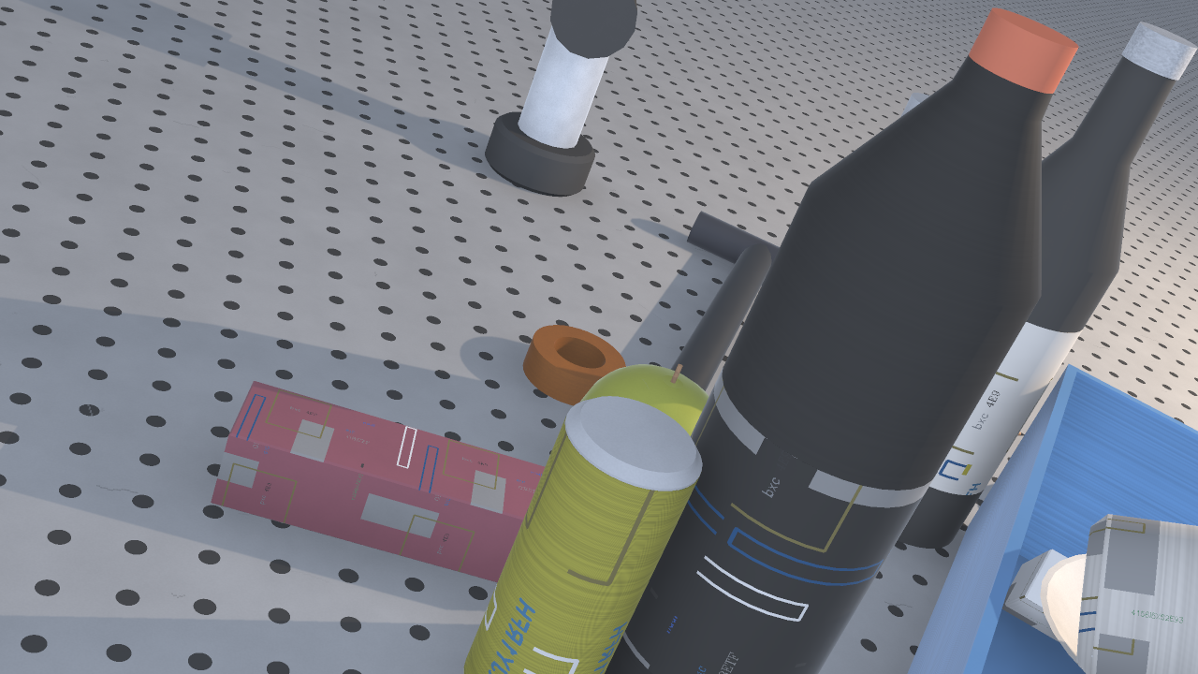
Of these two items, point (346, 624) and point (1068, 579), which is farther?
point (1068, 579)

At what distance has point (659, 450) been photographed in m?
0.459

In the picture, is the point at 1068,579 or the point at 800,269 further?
the point at 1068,579

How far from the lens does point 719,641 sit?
0.482 metres

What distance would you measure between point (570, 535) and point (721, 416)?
70 mm

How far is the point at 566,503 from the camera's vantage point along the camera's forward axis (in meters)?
0.456

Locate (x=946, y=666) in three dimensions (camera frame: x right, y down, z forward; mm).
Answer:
(133, 126, 490)

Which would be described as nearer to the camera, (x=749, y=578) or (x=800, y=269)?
(x=800, y=269)

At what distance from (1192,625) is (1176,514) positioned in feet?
0.837

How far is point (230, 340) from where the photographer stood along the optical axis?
667 mm

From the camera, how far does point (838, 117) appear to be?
1492mm

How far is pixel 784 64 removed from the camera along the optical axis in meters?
1.625

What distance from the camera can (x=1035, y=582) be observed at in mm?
634

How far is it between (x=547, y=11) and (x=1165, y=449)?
925mm

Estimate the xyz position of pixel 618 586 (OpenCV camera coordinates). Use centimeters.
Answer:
(0.7, 9.1, 46.7)

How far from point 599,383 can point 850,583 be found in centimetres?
21.0

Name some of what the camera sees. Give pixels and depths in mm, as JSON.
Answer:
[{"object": "box", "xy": [374, 482], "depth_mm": 550}]

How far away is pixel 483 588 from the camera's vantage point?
0.571 meters
